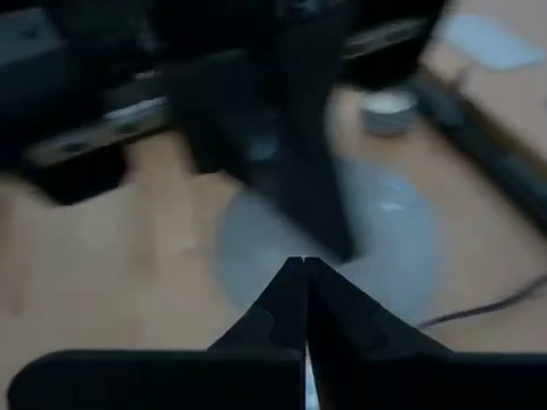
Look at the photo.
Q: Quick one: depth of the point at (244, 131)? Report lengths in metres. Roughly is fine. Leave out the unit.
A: 0.13
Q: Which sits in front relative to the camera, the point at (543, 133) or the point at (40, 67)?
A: point at (40, 67)
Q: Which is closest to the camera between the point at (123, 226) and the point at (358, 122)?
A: point at (123, 226)
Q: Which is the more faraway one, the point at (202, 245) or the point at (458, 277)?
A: point at (202, 245)
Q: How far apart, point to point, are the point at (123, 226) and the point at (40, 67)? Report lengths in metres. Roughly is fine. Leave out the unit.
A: 0.30
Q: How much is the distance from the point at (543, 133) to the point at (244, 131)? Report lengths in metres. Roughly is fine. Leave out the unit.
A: 0.42
